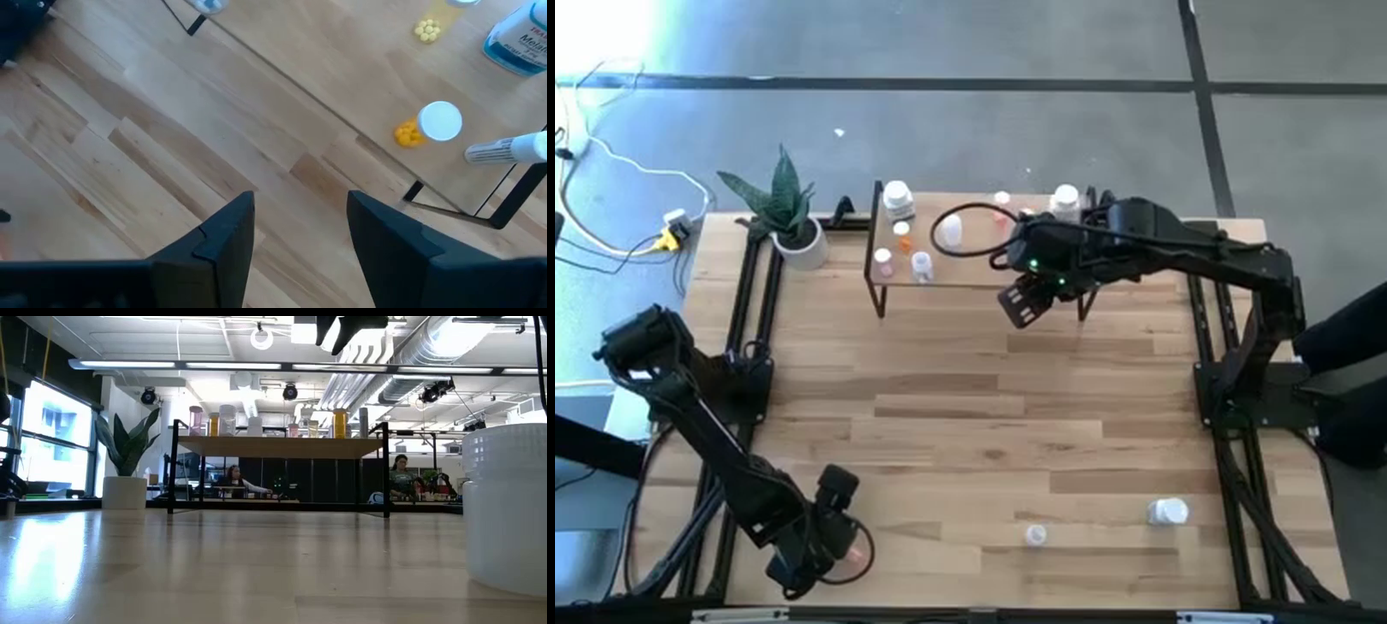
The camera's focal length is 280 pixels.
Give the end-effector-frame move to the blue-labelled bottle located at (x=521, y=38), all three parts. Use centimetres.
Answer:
right by 16.8 / up by 6.4 / forward by 12.4
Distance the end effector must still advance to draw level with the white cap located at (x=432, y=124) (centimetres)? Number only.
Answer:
7.8
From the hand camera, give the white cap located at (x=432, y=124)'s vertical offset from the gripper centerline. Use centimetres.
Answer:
up by 1.1
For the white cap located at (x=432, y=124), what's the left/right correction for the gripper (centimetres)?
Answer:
right by 8.8
